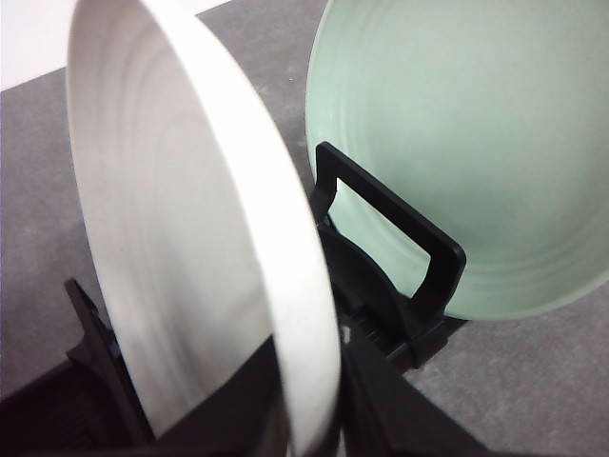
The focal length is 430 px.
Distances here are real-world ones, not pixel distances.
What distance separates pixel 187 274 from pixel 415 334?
12.0 cm

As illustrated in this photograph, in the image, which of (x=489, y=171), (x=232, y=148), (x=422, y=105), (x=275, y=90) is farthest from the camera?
(x=275, y=90)

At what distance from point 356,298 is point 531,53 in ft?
0.50

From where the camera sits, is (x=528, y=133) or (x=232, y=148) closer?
(x=232, y=148)

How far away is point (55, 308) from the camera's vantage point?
0.28 meters

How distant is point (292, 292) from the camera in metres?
0.08

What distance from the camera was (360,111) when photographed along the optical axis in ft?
0.89

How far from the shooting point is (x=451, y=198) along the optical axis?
0.24 metres

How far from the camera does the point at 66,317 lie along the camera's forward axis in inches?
10.80

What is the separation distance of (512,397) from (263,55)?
39.1 cm

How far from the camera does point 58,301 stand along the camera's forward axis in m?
0.28

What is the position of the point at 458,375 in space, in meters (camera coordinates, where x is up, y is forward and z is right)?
(-0.082, 0.240, 0.078)

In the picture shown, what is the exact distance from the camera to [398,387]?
89mm

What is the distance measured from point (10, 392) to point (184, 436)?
23.8cm

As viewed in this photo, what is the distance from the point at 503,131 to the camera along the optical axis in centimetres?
21.5

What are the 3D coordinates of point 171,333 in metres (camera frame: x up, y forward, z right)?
(-0.053, 0.218, -0.073)

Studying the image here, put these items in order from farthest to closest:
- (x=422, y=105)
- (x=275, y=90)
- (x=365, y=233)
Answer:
(x=275, y=90) → (x=365, y=233) → (x=422, y=105)

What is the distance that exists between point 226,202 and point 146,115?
5.7 centimetres

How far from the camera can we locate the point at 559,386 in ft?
0.76

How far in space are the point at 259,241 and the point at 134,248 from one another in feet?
0.60

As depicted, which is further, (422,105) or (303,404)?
(422,105)

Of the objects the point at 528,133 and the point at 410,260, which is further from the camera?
the point at 410,260

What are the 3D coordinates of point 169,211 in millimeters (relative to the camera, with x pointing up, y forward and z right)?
(7, 187, -63)
